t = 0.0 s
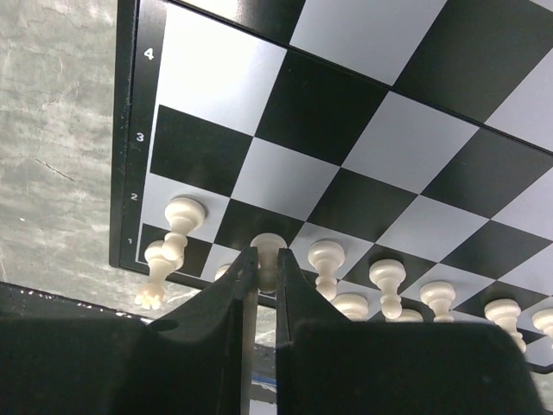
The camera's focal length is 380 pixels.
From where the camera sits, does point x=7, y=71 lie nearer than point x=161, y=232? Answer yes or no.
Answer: yes
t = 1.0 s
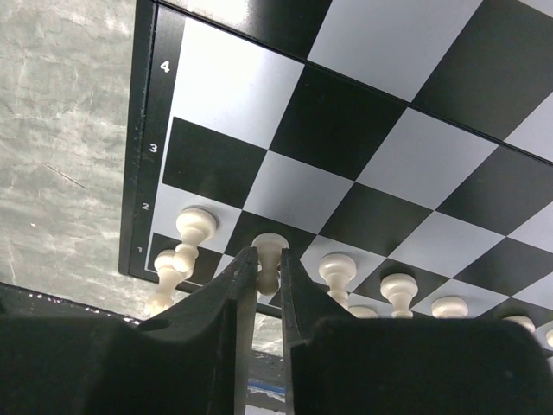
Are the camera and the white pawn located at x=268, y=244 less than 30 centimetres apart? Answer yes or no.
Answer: yes
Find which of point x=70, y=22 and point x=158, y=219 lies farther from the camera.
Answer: point x=158, y=219
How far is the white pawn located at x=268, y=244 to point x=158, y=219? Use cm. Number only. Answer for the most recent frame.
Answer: 4.7
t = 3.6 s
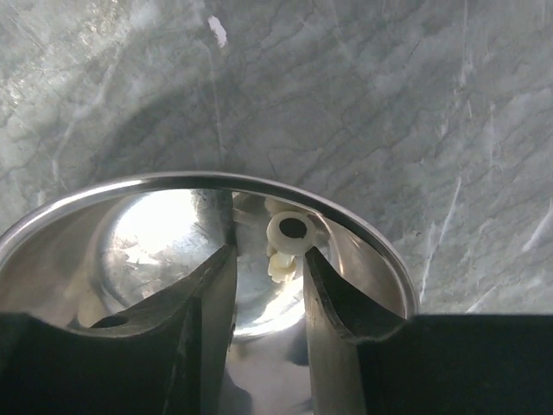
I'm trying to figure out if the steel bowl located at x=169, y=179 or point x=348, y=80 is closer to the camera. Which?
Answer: steel bowl located at x=169, y=179
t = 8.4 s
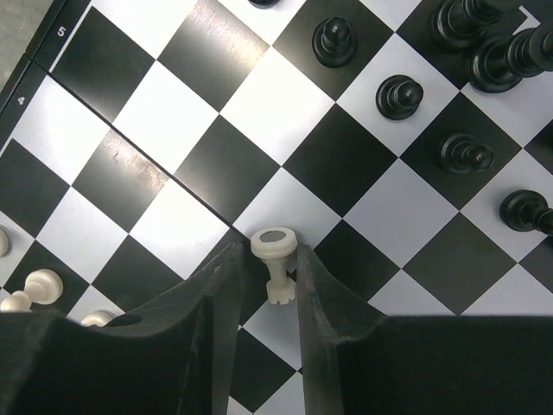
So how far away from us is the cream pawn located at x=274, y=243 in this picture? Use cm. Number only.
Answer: 13.6
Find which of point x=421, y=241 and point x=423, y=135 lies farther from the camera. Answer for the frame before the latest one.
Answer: point x=421, y=241
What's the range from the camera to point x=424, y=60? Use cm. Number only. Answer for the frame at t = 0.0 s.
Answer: 10.0
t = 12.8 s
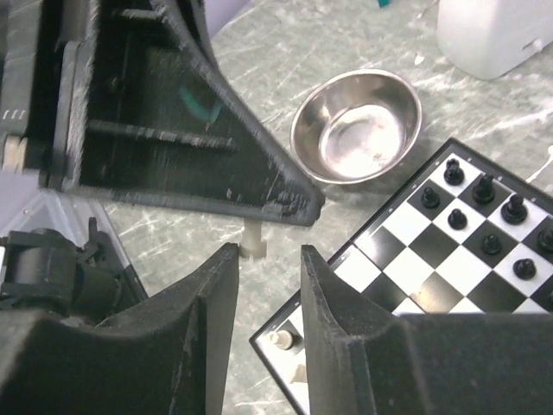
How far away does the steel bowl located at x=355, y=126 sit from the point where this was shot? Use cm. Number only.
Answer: 42.9
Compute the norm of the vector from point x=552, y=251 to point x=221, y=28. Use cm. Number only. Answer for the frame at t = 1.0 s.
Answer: 14.3
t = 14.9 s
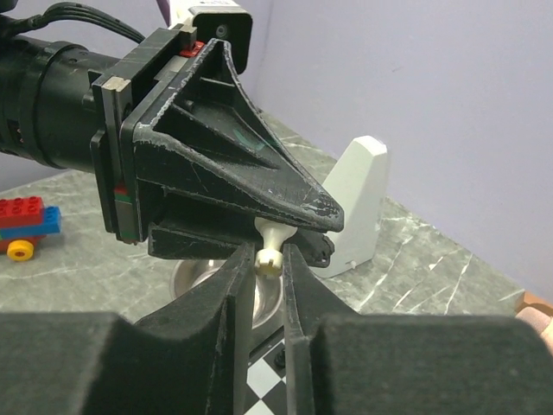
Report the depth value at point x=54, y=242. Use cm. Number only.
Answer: 51.5
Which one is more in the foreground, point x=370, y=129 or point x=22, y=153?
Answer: point x=22, y=153
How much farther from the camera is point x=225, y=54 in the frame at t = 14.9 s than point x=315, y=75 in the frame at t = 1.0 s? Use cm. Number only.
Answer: 8.4
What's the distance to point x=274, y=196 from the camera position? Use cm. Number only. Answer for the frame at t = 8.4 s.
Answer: 15.0
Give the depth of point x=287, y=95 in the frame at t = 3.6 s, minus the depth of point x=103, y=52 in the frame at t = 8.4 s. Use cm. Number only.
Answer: -3.0
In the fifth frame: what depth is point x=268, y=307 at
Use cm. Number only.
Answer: 39.5
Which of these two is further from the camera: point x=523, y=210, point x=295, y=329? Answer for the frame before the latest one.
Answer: point x=295, y=329
